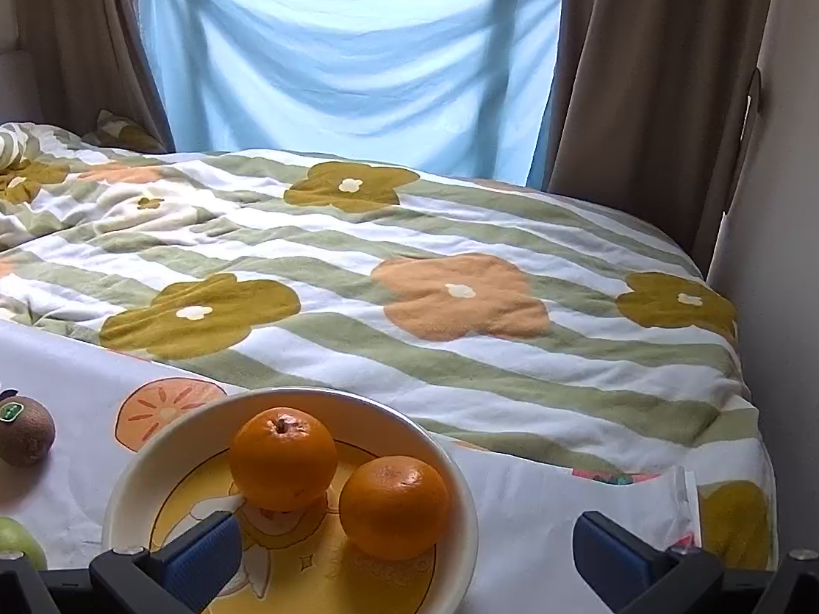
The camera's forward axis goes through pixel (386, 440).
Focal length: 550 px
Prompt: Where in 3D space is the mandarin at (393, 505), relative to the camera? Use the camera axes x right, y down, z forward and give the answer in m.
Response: (-0.004, 0.058, 0.268)

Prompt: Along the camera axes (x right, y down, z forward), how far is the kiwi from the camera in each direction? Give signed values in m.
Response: (-0.253, 0.029, 0.300)

